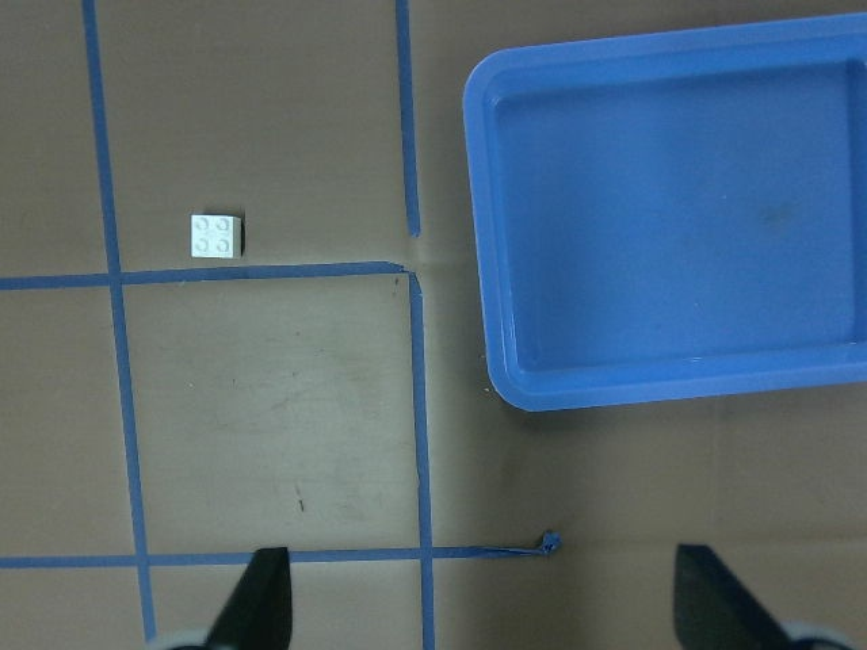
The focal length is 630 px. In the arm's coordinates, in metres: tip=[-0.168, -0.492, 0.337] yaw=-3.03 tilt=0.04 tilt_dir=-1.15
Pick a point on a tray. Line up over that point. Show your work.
Tray: at (669, 182)
Going straight down, the gripper lands at: (460, 364)
Offset right in the image ≈ 0.163 m
Offset up in the image ≈ 0.141 m
Image right, in the arm's axes = (cos(yaw), sin(yaw)) = (cos(-3.03), sin(-3.03)) = (-0.994, -0.111)
Image up, in the arm's axes = (-sin(yaw), cos(yaw)) = (0.111, -0.994)
Move = offset right × image right + offset up × image up = 0.163 × (-0.994, -0.111) + 0.141 × (0.111, -0.994) = (-0.146, -0.158) m
Target = tip + move = (-0.168, -0.492) + (-0.146, -0.158) = (-0.314, -0.650) m
Distance to move = √((-0.146)² + (-0.158)²) = 0.215 m
Lined up to begin with (within 0.02 m)? 0.215 ≥ 0.02, so no
